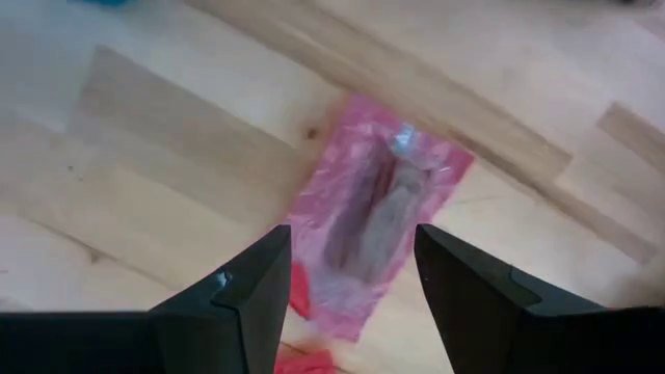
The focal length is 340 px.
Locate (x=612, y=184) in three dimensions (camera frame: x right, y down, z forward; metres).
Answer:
(0.136, -0.001, 0.162)

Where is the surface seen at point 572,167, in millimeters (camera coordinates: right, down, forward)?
(115, -9, 160)

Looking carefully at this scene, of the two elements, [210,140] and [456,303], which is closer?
[456,303]

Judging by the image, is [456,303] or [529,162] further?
[529,162]

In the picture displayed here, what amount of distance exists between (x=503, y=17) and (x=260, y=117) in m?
0.11

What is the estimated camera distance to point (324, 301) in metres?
0.18

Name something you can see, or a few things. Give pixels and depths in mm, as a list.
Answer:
- flat red packet (376,222): 167 mm

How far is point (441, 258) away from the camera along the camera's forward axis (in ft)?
0.29

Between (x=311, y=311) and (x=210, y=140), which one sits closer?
(x=210, y=140)

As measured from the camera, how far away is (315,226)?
166 mm

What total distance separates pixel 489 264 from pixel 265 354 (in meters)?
0.06

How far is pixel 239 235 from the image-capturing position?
168 mm

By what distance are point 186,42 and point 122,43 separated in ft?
0.09

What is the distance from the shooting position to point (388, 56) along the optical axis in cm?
14.6

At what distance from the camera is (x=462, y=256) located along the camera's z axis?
3.19 inches

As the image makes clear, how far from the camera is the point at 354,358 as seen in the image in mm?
189

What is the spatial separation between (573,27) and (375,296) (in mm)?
153

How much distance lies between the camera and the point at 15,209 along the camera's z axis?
16.4cm
